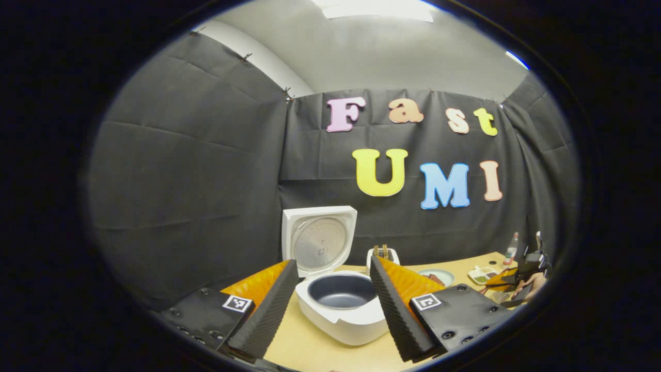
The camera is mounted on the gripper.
how much behind point [197, 146] is point [389, 141]
Reply in plain English. 45.0 centimeters.
Tell me whether point [218, 168] is closer to the camera than point [457, 259]. Yes.
Where along the depth axis is point [239, 239], counting from the camera? Reply in plain English. Looks like 77.9 centimeters.
Please estimate how far point [197, 146] lies from point [239, 239]. Reply in plain English. It comes to 59.6 centimeters.
Am I right that point [333, 162] is closer to the camera than point [247, 127], or not? No.
